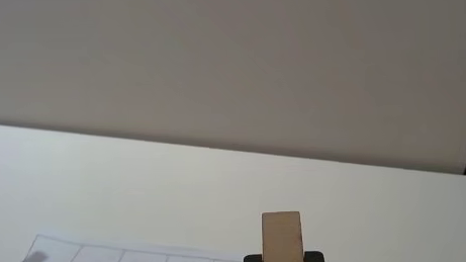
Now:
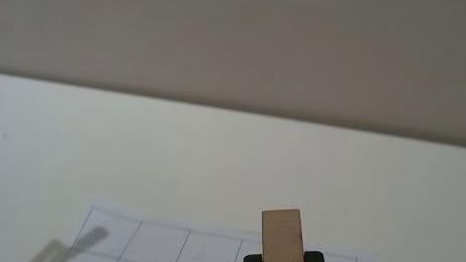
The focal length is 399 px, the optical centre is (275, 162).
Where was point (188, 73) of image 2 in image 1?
[126, 114]
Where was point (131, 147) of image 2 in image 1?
[75, 181]
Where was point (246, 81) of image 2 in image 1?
[176, 120]
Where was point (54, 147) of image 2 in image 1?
[3, 184]
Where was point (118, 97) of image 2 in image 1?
[64, 137]
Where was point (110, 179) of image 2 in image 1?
[55, 210]
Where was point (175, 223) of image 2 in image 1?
[111, 244]
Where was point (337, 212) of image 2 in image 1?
[249, 228]
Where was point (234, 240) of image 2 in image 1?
[160, 255]
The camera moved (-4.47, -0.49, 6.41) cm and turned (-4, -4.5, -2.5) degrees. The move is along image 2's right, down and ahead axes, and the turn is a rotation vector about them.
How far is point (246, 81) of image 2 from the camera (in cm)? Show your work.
Match in image 1: (176, 120)
Lens distortion: small
Without the rotation = (176, 120) rotated by (4, 4.5, 2.5) degrees = (210, 89)
Disparity in x = 210 - 246 = -36 px
Pixels from centre = 210 - 275 = -65 px
Depth = (focal length * move right - pixels from centre * move ahead) / disparity = (399 * (-4.47) - (-65) * 6.41) / (-36) = (-1783.53 - (-416.65)) / (-36) = -1366.88 / (-36) = 38.0 cm
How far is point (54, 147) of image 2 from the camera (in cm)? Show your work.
Match in image 1: (3, 184)
Lens distortion: small
Without the rotation = (3, 184) rotated by (4, 4.5, 2.5) degrees = (47, 145)
Disparity in x = 47 - 54 = -7 px, too small to triangulate
Estimated depth ~ 36.3 cm
